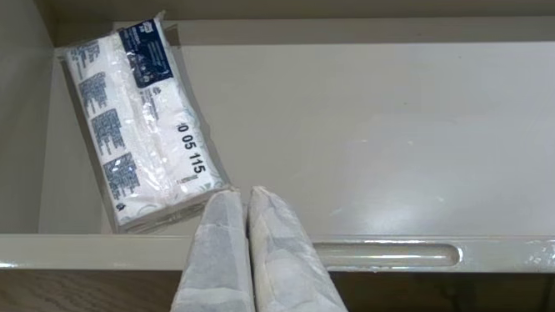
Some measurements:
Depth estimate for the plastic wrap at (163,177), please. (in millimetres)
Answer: 487 mm.
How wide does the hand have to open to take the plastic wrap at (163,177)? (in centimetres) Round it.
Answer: 10 cm.
